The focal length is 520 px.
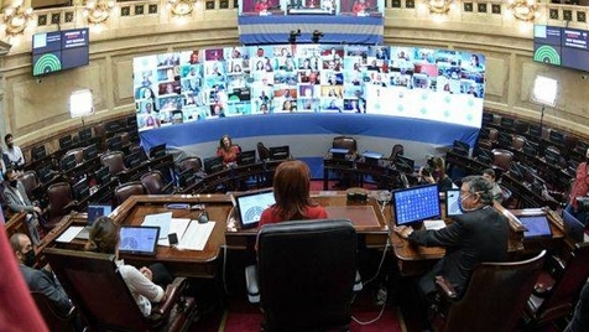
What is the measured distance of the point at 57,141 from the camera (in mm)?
11626

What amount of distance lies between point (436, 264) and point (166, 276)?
193 cm

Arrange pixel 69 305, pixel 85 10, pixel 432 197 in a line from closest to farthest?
pixel 69 305 < pixel 432 197 < pixel 85 10

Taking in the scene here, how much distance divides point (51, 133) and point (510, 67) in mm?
10847

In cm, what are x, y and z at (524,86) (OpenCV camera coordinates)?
(563, -196, 1251)

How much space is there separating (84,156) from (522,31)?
10.1m

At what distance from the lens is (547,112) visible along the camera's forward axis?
468 inches

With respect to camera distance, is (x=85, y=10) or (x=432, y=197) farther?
(x=85, y=10)

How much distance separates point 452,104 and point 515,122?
7.35ft

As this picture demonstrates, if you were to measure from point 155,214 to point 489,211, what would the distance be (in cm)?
265

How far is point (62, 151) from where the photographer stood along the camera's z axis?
9981 millimetres

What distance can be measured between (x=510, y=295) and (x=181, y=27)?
41.7 feet

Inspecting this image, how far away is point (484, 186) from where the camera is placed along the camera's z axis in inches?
126

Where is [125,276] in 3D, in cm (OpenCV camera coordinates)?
(-98, 64, 306)

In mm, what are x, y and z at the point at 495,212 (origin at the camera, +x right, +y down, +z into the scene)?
(1267, 293, 3218)

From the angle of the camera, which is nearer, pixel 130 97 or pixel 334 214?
pixel 334 214

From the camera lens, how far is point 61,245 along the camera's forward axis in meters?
4.22

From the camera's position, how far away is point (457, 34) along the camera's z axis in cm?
1335

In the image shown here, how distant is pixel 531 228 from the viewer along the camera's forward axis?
411 cm

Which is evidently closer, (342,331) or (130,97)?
(342,331)

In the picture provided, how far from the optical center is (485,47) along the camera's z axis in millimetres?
13022

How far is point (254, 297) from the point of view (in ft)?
10.8

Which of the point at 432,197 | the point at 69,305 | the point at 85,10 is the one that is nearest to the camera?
the point at 69,305
